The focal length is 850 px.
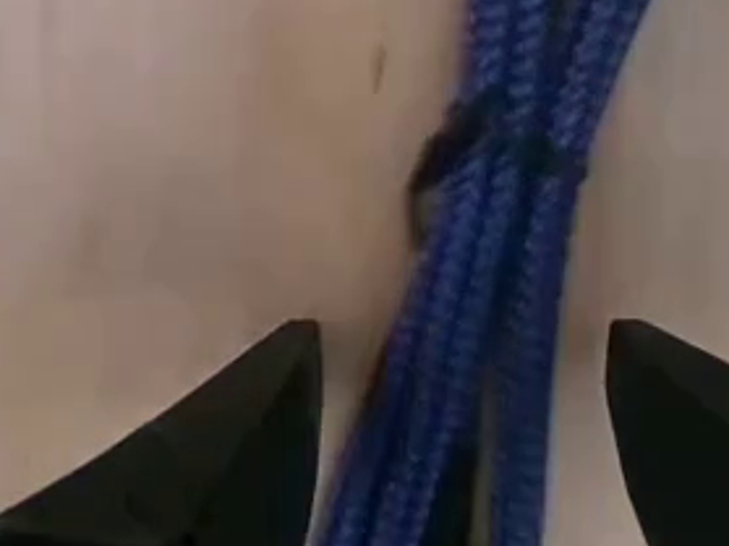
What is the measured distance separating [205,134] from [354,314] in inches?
1.23

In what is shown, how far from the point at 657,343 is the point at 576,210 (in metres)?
0.020

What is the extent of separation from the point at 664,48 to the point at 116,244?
3.01 inches

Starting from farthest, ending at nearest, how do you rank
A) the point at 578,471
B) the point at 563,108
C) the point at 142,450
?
the point at 578,471 → the point at 563,108 → the point at 142,450

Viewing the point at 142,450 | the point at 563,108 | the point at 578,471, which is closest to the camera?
the point at 142,450

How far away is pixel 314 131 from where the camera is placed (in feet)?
0.359

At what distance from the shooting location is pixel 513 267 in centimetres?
10.6

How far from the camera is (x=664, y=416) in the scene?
0.089 m

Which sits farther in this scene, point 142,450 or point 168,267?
point 168,267

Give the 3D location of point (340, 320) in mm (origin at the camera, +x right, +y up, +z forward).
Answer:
(-3, -6, 116)

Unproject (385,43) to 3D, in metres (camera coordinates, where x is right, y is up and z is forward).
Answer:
(0.003, 0.030, 0.107)

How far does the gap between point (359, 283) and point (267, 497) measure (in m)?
0.042

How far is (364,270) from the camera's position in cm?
11.5

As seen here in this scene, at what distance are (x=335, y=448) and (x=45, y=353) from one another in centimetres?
4.1

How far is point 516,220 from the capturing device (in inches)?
4.12

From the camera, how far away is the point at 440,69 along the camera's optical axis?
0.108 metres

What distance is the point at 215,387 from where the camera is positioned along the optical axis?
85 millimetres

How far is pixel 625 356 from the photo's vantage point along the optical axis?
0.099 m

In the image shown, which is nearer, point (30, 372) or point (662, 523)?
point (662, 523)

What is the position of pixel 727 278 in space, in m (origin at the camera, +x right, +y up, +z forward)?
(0.052, -0.001, 0.119)

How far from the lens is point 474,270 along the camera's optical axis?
4.16 inches

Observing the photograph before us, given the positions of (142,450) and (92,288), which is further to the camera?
(92,288)

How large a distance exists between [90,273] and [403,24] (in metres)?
0.052
